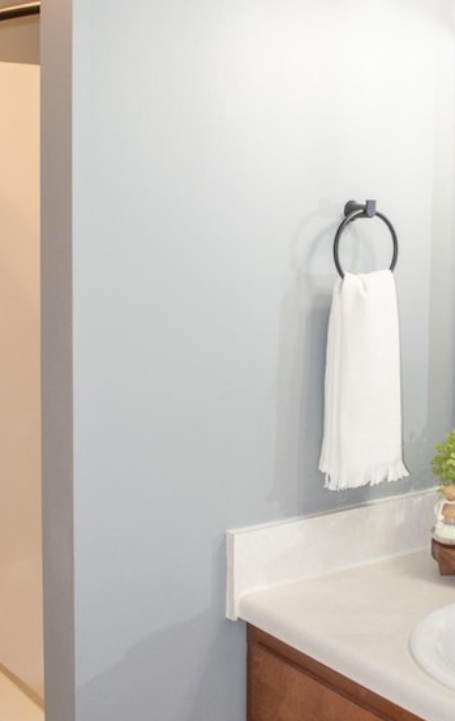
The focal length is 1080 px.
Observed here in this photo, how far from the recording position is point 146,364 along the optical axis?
1842 millimetres

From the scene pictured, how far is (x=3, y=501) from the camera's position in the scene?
3194 millimetres

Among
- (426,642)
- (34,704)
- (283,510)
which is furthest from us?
(34,704)

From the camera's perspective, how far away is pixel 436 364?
2.25 metres

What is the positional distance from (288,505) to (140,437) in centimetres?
36

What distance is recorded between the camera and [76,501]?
1804mm

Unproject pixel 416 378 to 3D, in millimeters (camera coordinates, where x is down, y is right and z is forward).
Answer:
(38, 391, 2217)

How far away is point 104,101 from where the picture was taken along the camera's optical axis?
174cm

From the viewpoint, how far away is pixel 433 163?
2.17 m

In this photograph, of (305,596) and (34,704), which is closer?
(305,596)

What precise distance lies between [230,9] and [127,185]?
374 mm

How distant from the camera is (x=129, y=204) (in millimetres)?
1792

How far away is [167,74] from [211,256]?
1.05 ft

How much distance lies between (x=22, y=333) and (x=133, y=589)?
136cm

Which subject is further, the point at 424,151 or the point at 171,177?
the point at 424,151

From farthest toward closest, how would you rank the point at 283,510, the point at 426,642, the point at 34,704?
the point at 34,704
the point at 283,510
the point at 426,642

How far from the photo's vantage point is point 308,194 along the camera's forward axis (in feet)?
6.54

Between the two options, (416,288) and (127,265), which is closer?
(127,265)

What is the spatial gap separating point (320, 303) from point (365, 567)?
53cm

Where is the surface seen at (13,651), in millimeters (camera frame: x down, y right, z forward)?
(839, -616, 3219)

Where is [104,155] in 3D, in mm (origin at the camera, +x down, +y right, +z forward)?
(-335, -200, 1756)

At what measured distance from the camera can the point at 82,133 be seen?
1729mm

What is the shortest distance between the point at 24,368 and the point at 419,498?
1.34 meters
